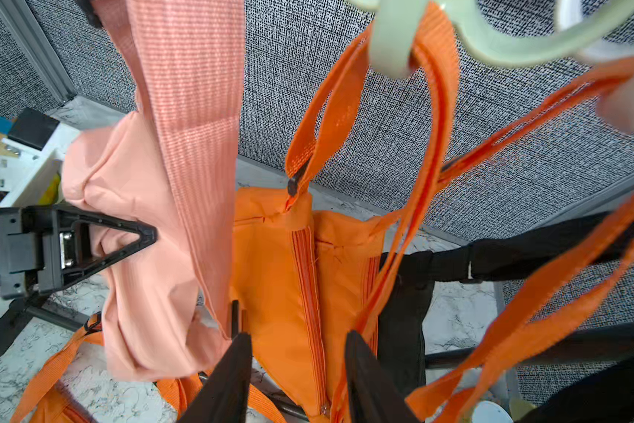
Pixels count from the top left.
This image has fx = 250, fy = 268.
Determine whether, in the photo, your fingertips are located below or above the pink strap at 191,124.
below
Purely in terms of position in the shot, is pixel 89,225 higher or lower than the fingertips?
higher
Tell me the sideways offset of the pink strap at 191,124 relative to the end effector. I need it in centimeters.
left 4.4 centimeters
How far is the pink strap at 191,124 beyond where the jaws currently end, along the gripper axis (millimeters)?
about 39 millimeters
